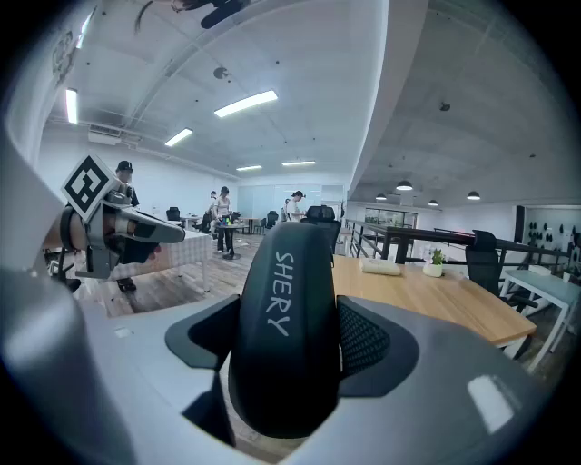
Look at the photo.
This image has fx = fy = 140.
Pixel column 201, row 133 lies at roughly 3.49 meters from the camera.
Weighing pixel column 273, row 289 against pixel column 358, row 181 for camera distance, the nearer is pixel column 273, row 289.
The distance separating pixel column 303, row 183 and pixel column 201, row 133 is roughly 4.31 meters.
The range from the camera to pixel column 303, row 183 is 5.66 meters.
